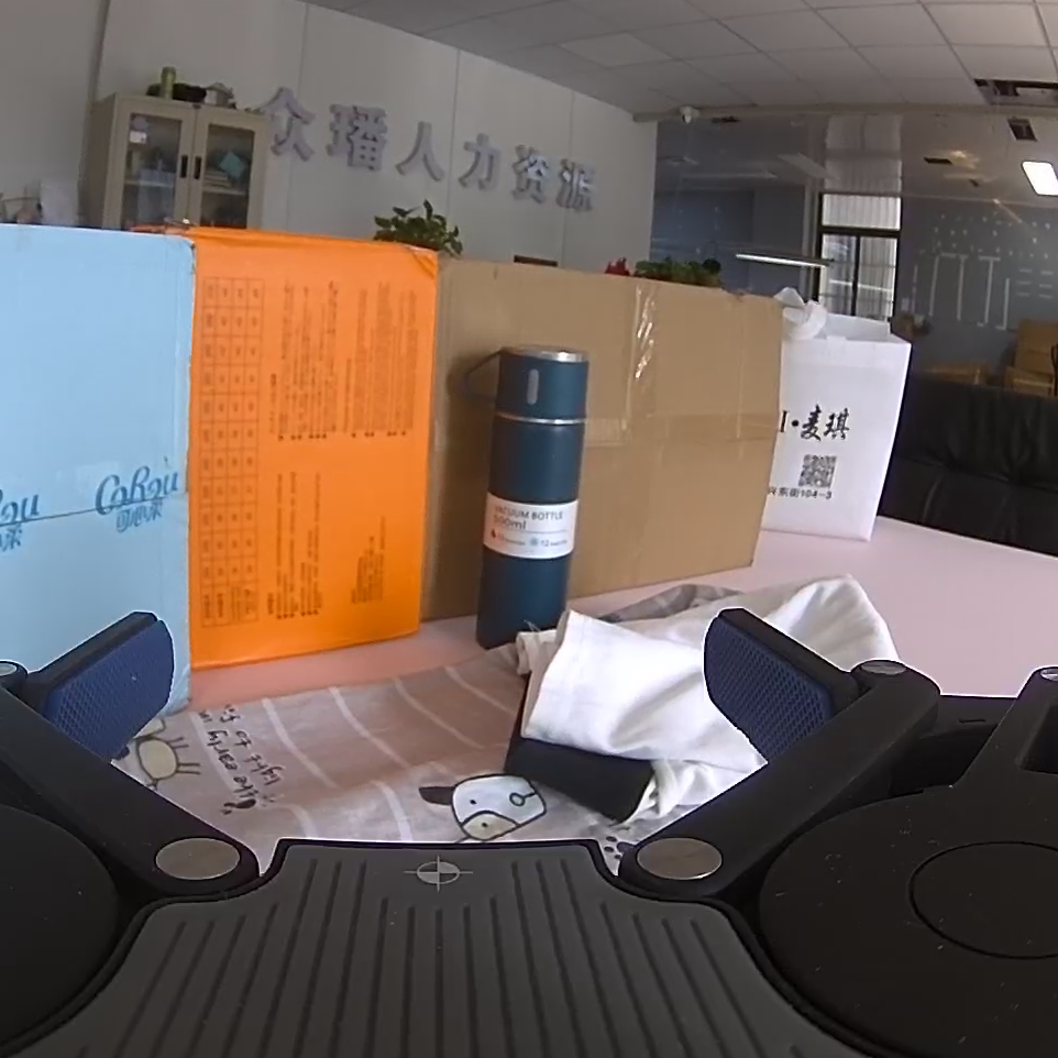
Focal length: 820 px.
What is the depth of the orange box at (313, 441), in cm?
57.2
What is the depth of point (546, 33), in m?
4.59
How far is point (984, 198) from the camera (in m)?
5.48
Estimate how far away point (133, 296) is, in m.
0.40
